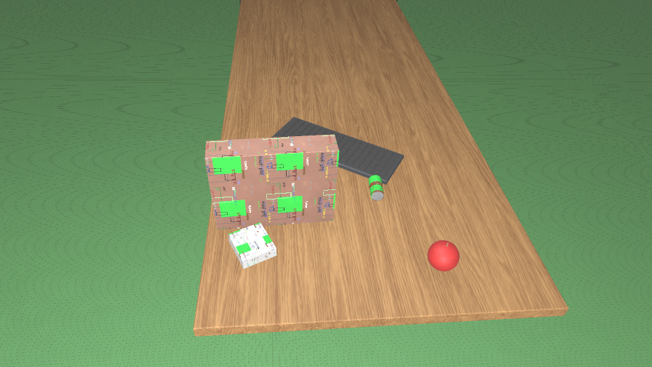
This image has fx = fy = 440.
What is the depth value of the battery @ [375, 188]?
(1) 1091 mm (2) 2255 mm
1
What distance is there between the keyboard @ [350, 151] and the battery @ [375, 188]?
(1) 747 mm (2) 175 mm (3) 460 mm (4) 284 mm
2
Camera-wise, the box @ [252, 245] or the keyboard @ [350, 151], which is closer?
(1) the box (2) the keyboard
1
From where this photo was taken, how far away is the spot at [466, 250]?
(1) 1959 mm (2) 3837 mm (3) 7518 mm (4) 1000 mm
4
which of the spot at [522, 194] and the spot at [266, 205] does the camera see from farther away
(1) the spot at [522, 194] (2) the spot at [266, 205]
1
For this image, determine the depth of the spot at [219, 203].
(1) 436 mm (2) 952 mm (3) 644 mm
2
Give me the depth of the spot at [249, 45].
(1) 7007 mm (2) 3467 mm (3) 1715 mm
3
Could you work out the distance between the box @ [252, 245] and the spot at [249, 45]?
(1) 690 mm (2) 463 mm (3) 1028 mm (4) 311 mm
3
